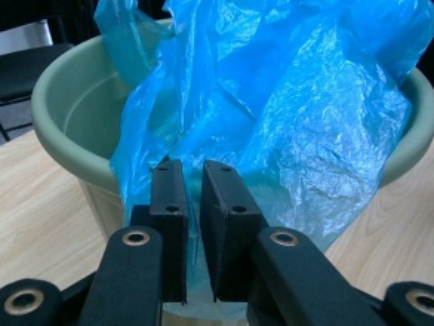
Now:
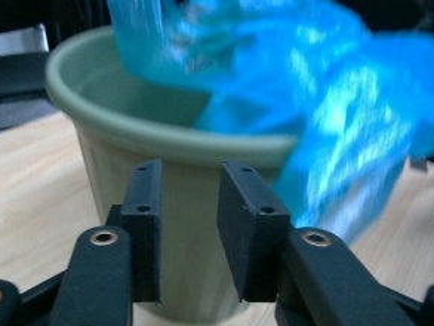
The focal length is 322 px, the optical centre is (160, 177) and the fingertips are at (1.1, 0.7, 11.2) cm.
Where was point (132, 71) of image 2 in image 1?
[127, 80]
